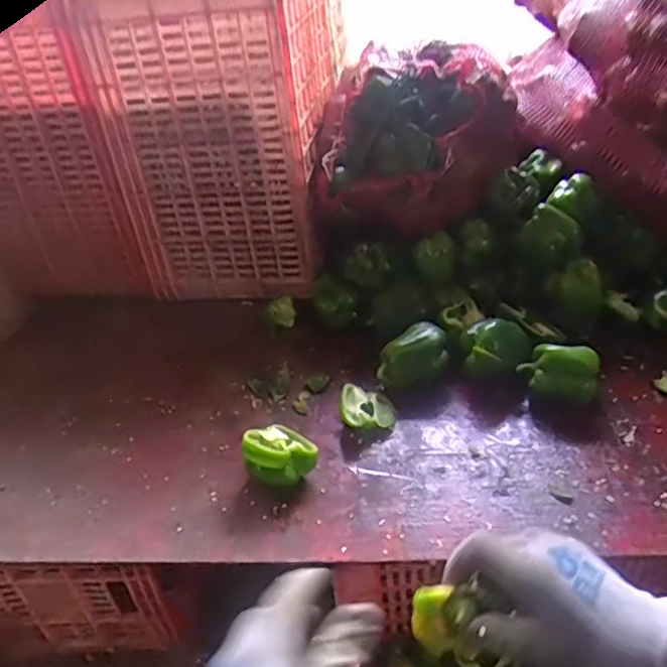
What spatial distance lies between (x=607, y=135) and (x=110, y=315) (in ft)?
2.83

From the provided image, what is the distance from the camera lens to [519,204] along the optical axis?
92.5 cm

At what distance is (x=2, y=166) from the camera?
40.21 inches

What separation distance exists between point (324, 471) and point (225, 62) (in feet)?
1.97

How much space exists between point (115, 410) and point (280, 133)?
0.48 meters

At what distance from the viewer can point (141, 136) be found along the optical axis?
3.115 ft

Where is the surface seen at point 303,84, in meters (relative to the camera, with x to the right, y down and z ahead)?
(-0.047, -0.396, 0.973)

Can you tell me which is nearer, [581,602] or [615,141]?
[581,602]

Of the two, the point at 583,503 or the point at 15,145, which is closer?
the point at 583,503

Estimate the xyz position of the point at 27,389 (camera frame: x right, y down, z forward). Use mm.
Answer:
(-478, 87, 956)

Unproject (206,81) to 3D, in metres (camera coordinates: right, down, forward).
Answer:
(-0.187, -0.369, 0.896)

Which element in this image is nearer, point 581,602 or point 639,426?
point 581,602

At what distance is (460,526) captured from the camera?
2.211 feet

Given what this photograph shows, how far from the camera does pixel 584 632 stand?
0.37m

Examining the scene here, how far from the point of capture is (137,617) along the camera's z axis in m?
0.84

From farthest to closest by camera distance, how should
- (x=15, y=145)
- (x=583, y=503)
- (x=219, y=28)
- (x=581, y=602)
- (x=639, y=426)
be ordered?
(x=15, y=145)
(x=219, y=28)
(x=639, y=426)
(x=583, y=503)
(x=581, y=602)

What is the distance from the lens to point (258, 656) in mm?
329

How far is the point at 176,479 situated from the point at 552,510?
17.60 inches

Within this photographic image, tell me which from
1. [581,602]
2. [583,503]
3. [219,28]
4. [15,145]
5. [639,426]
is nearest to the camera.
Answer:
[581,602]

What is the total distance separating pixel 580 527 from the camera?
66.4 centimetres

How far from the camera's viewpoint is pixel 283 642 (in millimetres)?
332

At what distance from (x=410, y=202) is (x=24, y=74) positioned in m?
0.63

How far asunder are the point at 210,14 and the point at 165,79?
11.2cm
